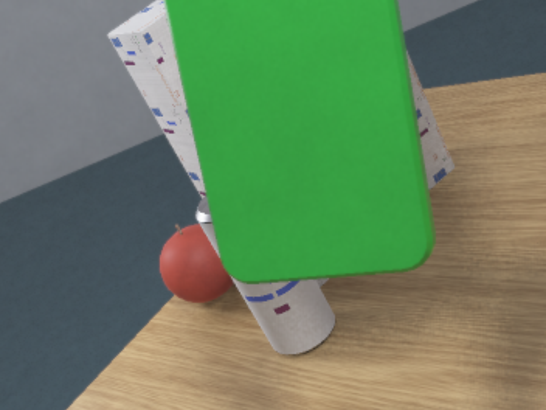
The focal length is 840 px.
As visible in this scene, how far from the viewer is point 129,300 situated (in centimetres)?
245.6

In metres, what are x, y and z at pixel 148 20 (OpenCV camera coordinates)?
(-0.087, -0.128, 0.591)

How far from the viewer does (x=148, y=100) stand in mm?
642

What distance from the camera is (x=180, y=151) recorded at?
658 millimetres

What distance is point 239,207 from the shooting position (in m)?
0.272

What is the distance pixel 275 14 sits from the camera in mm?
253

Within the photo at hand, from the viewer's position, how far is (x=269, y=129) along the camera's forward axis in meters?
0.262

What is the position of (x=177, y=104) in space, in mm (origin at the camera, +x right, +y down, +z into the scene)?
(-68, -72, 606)

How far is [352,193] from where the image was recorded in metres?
0.258

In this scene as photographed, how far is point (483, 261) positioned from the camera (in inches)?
24.75

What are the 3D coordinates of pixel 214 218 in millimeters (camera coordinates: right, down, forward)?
(-19, 4, 276)

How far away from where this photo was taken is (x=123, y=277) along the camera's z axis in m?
2.606
